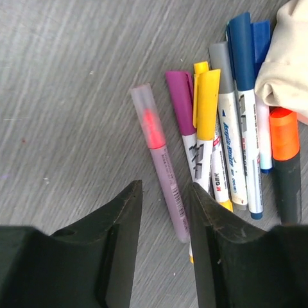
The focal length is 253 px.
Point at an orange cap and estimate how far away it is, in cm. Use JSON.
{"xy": [285, 136], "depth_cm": 17.0}
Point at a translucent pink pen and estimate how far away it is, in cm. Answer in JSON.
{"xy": [161, 160], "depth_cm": 16.3}
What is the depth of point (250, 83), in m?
0.150
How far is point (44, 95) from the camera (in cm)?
14.2
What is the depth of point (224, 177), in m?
0.181
